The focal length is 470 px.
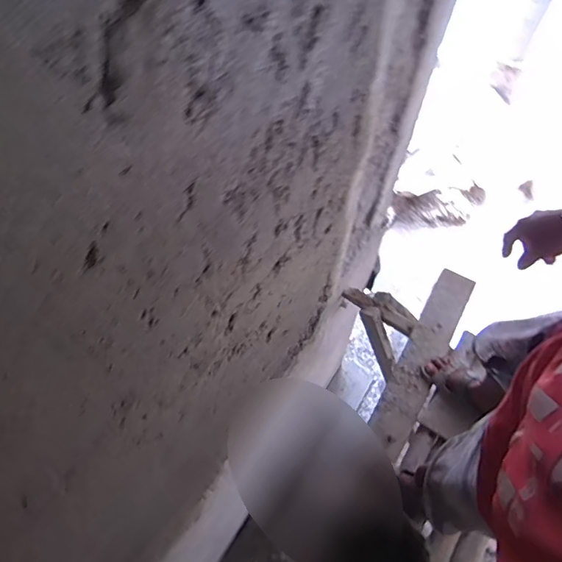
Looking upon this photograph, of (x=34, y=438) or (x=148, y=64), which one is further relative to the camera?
(x=34, y=438)

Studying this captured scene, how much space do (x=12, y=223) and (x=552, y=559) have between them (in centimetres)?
36.2

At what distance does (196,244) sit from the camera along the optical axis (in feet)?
1.554

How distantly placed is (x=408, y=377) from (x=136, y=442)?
99.0 cm

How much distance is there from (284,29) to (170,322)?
0.313 m

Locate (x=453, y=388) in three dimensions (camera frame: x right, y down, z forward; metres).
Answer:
(0.501, 0.311, 1.363)

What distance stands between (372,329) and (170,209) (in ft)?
4.280

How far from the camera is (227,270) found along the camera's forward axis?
0.584 metres

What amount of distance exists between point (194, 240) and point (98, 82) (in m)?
0.209

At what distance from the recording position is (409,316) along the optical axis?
166.9 cm

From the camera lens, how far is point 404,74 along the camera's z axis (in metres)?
0.869

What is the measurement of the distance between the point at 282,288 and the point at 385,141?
43.1cm

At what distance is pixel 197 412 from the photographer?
0.811 metres

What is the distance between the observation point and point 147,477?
0.721 m

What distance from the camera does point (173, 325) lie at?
530mm

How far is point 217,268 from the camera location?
0.552 meters

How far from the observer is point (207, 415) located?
875 millimetres

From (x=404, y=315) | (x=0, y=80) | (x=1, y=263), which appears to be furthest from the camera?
(x=404, y=315)

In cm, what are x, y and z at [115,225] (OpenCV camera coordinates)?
(-12.1, -4.1, 34.4)

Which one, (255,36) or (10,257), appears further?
(255,36)

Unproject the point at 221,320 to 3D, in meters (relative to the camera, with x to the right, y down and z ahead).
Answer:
(-0.085, 0.056, 0.663)

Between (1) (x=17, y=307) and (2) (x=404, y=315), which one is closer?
(1) (x=17, y=307)

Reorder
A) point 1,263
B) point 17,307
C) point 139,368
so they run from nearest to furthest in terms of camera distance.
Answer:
point 1,263, point 17,307, point 139,368
